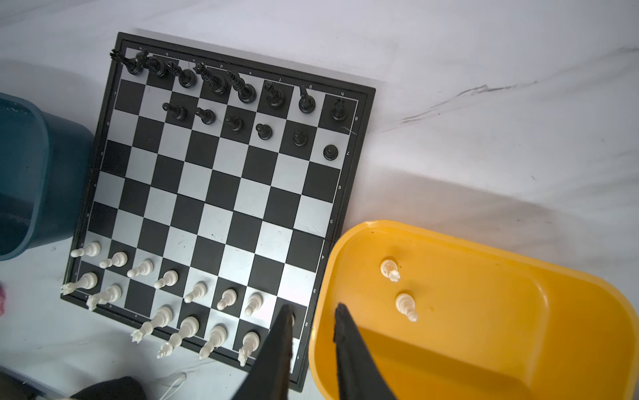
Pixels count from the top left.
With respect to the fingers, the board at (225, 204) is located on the left.
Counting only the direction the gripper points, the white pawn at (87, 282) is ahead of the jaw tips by 131 mm.
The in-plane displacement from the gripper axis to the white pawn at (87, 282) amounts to 263 mm left and 124 mm down.
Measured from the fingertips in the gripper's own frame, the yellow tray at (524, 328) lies 226 mm right, 139 mm down and 84 mm forward.
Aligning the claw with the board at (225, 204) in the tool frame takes 95 mm left and 41 mm down.
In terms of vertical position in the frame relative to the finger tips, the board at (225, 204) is further up.
